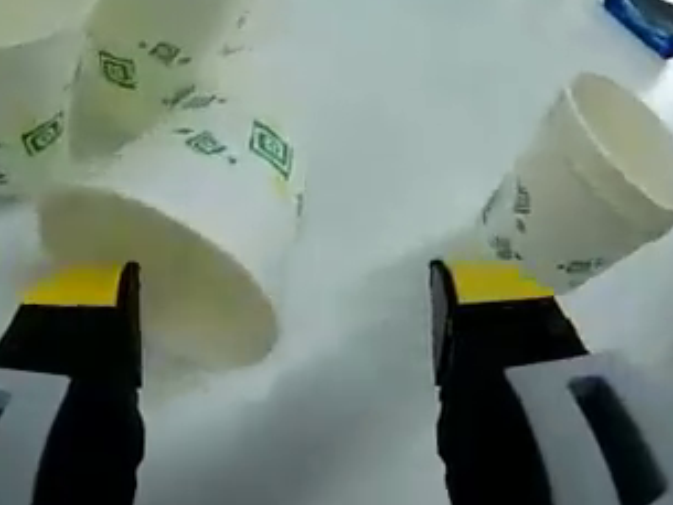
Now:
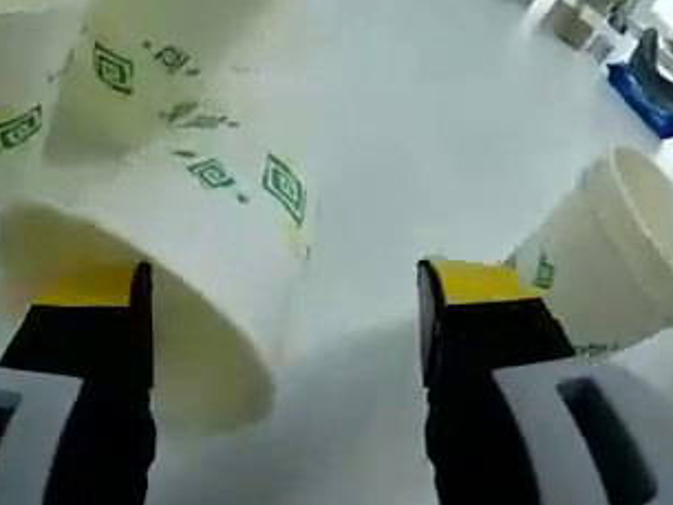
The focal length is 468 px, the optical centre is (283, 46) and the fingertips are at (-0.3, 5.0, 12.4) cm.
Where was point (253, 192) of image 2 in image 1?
[242, 155]
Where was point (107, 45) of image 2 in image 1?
[108, 50]
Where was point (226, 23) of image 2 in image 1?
[204, 16]
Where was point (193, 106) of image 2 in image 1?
[190, 90]
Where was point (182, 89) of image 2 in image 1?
[178, 77]
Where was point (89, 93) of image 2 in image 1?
[100, 93]
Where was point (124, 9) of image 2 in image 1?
[116, 19]
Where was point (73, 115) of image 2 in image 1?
[90, 113]
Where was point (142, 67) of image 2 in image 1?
[141, 64]
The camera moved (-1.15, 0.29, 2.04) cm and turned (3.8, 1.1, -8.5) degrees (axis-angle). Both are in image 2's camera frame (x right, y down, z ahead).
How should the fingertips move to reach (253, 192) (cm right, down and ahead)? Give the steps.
In image 1: (242, 155)
Lens distortion: small
Corrected for the turn = (242, 155) rotated by (-3.8, -1.1, 8.5) degrees = (214, 180)
Shift in x = 214 − 253 = -39 px
Pixels from centre = 214 − 283 = -69 px
Depth = (focal length × move right − pixels from centre × move ahead) ÷ shift = (468 × (-1.15) − (-69) × 2.04) ÷ (-39) = (-538.2 − (-140.76)) ÷ (-39) = -397.44 ÷ (-39) = 10.2 cm
Right of the camera = (x − centre x) × depth ÷ focal length = (253 − 283) × 10.2 ÷ 468 = -0.7 cm
Down from the camera = (y − centre y) × depth ÷ focal length = (192 − 46) × 10.2 ÷ 468 = 3.2 cm
Offset = (right, down, depth) − fingertips = (-0.7, 3.2, 10.2) − (-0.3, 5.0, 12.4) = (-0.4, -1.8, -2.2) cm
Between the fingers? maybe
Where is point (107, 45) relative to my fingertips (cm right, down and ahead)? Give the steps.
In image 1: (108, 50)
Lens distortion: too large to triangulate
Estimated depth ≈ 13.9 cm
Right of the camera ≈ -5.5 cm
Down from the camera ≈ 0.0 cm
Offset = (right, down, depth) − fingertips = (-5.5, 0.0, 13.9) − (-0.3, 5.0, 12.4) = (-5.2, -5.0, 1.5) cm
Between the fingers? no
